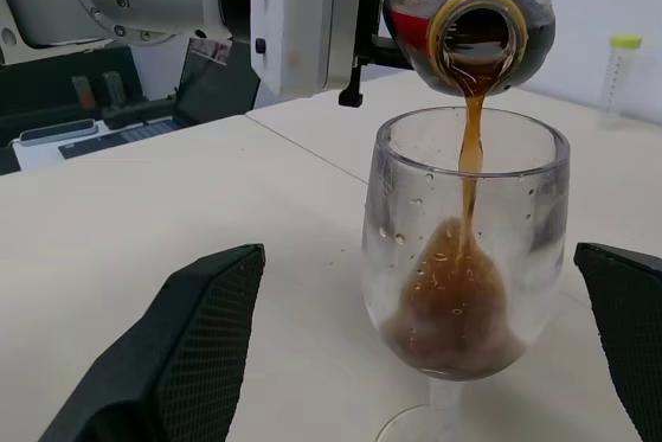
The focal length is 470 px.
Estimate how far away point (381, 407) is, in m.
0.259
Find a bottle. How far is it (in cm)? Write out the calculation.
Location: (456, 1)
Opposite edges: (387, 24), (554, 24)
Size in the image = 554 - 387 = 167 px
True size ≈ 5.2 cm
Depth = focal length · true size / size in the image = 470 · 5.2 / 167 = 14.6 cm
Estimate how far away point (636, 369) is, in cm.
8.0
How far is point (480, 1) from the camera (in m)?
0.135
